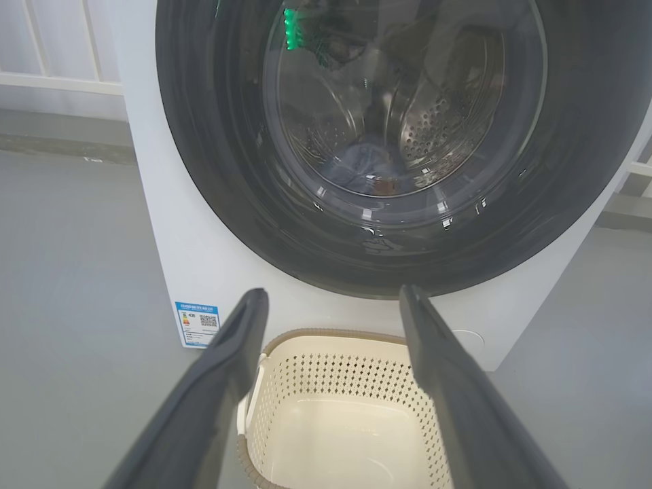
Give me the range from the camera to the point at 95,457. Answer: About 0.454 meters
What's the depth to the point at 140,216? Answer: About 0.828 meters
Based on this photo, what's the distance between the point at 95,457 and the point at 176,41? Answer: About 0.526 meters
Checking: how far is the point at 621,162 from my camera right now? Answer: About 0.327 meters
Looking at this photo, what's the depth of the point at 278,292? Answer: About 0.504 meters
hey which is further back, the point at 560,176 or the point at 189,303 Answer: The point at 189,303
